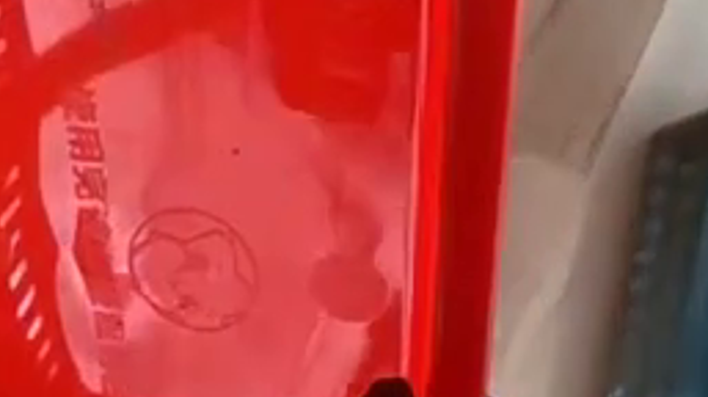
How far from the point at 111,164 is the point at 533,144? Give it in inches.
4.0 inches
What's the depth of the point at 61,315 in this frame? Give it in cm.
19.9 centimetres
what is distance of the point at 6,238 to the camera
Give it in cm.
19.5 centimetres
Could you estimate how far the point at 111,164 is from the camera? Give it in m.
0.189 metres
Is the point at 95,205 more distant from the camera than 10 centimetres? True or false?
true
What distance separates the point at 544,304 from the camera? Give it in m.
0.229 metres
